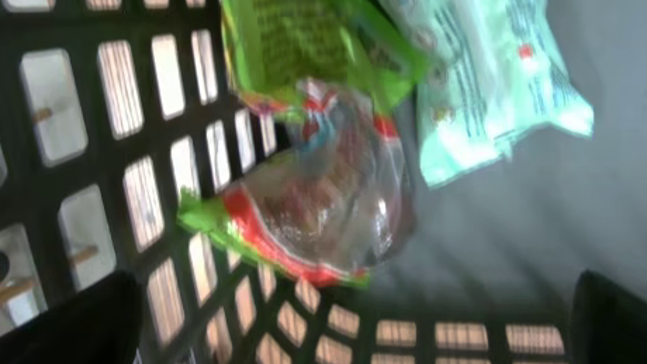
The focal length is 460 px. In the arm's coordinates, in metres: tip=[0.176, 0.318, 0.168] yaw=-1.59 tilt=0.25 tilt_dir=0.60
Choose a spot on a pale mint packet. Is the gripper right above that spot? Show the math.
Pale mint packet: pixel (481, 22)
Spot straight below the gripper: (380, 163)
Error right in the image ≈ 0.037 m
Error up in the image ≈ 0.055 m
Image right, in the arm's axes = (cos(yaw), sin(yaw)) = (cos(-1.59), sin(-1.59)) = (-0.019, -1.000)
Image up, in the arm's axes = (-sin(yaw), cos(yaw)) = (1.000, -0.019)
Move = error right · image right + error up · image up = 0.037 · (-0.019, -1.000) + 0.055 · (1.000, -0.019) = (0.054, -0.038) m
New position = tip + move = (0.176, 0.318) + (0.054, -0.038) = (0.230, 0.280) m
Length of the move = √(0.054² + (-0.038)²) = 0.066 m
Lined up (within 0.02 m)? 0.066 ≥ 0.02, so no
